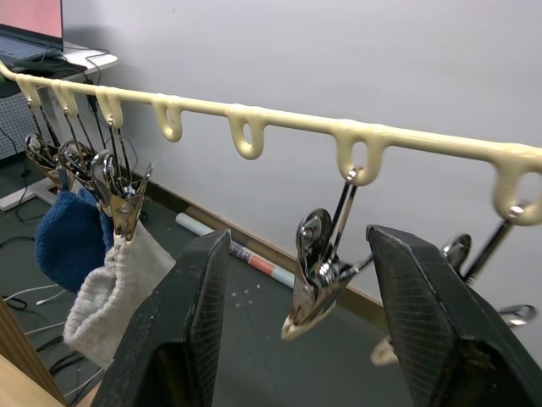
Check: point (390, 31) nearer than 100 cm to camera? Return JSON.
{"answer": true}
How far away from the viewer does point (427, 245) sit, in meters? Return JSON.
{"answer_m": 0.079}
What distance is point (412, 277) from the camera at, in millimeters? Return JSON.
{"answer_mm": 74}
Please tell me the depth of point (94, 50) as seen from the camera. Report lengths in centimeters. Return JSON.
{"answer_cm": 102.3}
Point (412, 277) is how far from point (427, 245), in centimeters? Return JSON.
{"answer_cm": 1.0}
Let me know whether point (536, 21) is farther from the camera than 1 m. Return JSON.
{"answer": false}
